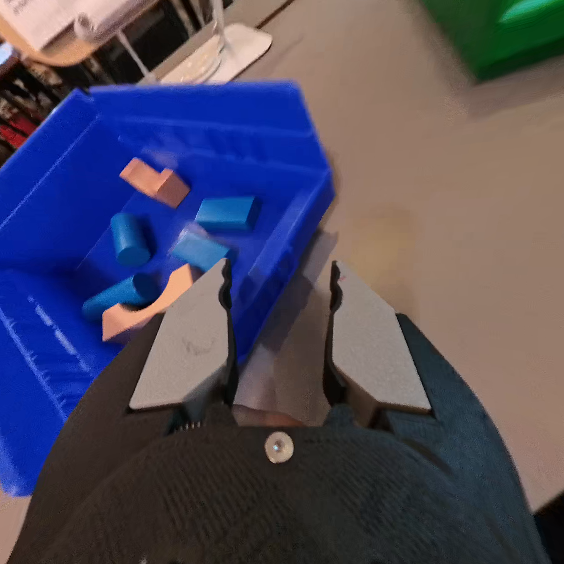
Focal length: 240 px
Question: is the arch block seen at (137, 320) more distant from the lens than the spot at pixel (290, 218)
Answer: yes

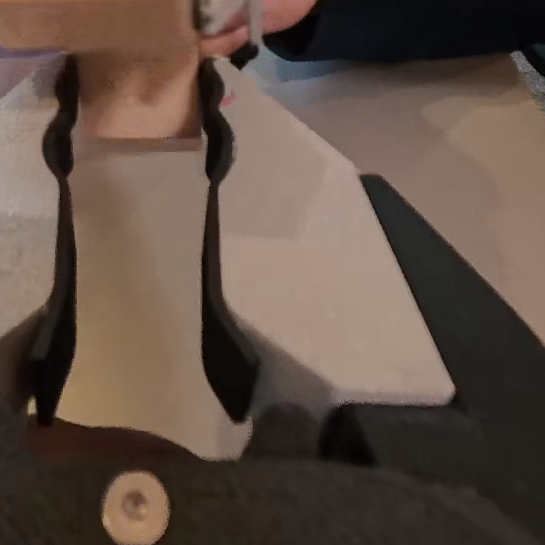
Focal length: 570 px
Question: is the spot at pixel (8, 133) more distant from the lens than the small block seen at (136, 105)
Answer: no

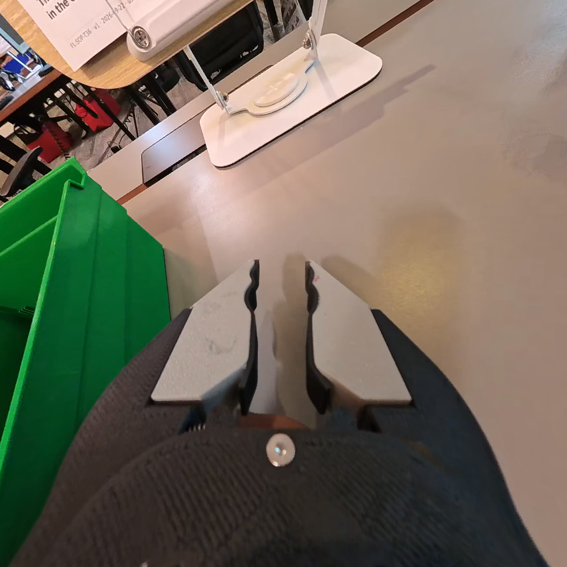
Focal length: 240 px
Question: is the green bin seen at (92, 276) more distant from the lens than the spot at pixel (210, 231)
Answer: no

